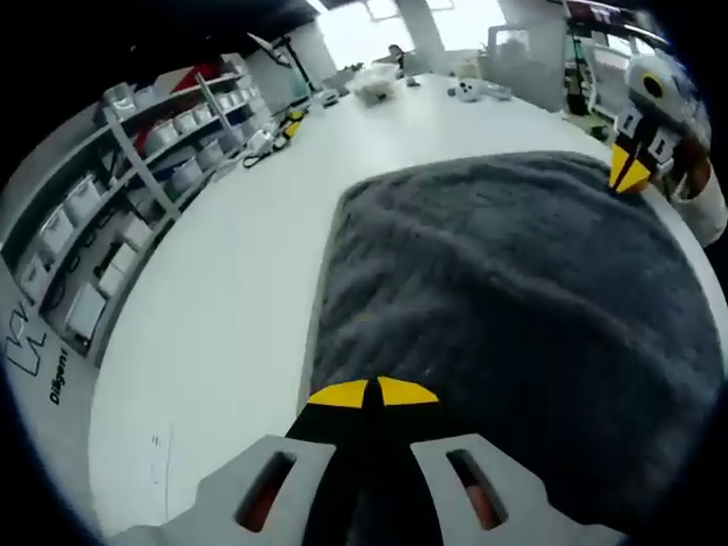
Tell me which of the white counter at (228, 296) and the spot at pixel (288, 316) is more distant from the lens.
The white counter at (228, 296).

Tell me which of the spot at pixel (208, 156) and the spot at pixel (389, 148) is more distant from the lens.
The spot at pixel (208, 156).

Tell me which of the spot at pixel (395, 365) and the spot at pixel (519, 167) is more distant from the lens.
The spot at pixel (519, 167).

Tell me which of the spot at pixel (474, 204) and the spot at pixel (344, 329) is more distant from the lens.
The spot at pixel (474, 204).

